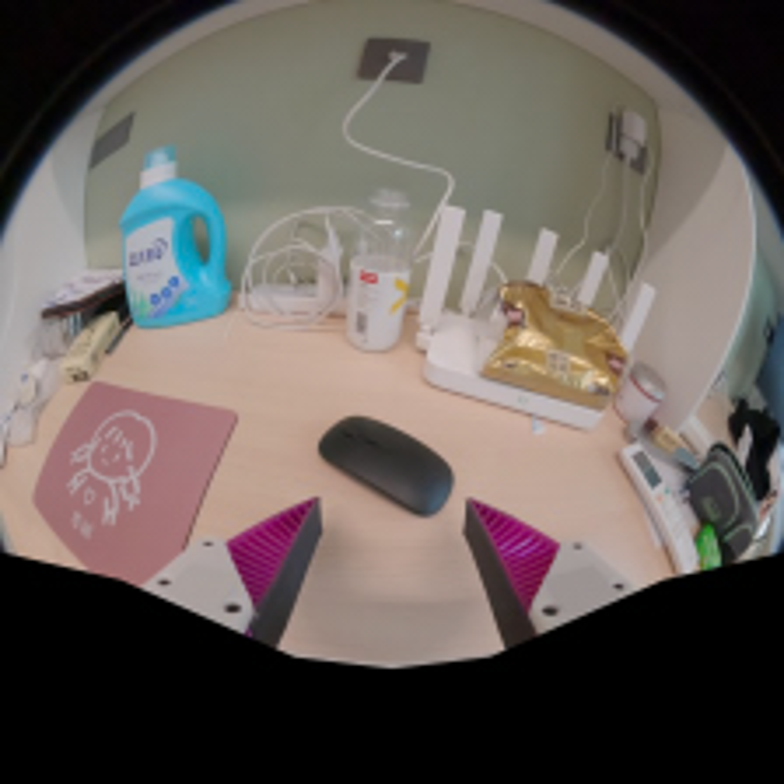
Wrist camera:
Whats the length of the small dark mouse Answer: 10.4 centimetres.
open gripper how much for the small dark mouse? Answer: 4.3 centimetres.
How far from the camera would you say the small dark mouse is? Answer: 22.4 centimetres.
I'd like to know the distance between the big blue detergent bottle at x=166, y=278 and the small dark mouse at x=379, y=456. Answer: 37.2 centimetres.
